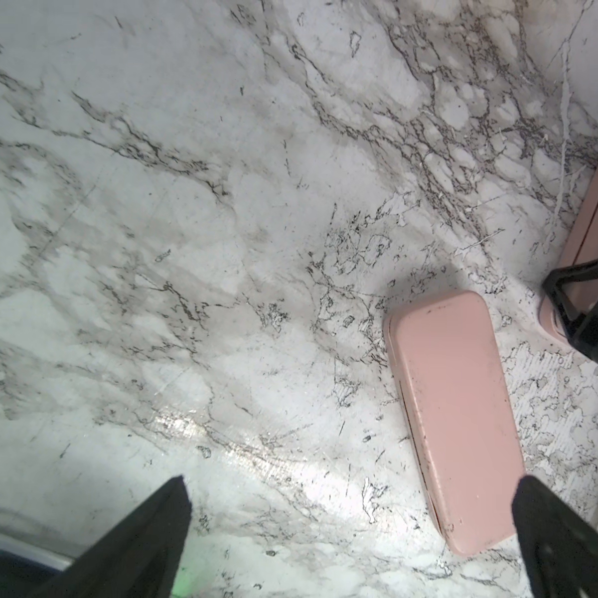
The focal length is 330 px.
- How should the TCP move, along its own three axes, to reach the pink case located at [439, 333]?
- 2.4 inches to the right, then 0.9 inches down, then 4.7 inches forward
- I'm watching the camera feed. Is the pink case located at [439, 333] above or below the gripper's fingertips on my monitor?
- Above
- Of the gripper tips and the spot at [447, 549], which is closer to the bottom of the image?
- The spot at [447, 549]
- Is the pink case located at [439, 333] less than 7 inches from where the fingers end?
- Yes
